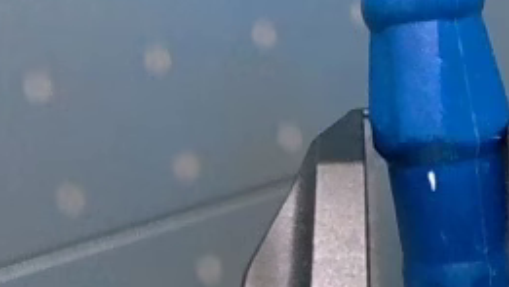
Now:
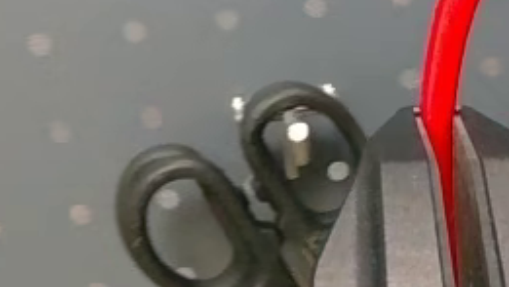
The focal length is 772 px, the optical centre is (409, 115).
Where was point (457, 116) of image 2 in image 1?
moved
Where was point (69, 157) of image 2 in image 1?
out of view
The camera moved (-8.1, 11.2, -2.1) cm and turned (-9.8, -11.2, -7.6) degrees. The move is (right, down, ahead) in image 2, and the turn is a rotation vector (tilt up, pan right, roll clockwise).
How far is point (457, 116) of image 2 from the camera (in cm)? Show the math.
Match in image 1: it moved, so can't triangulate
Depth ≈ 18.0 cm
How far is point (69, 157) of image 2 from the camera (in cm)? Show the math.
Match in image 1: out of view, so can't triangulate
Depth ≈ 19.9 cm
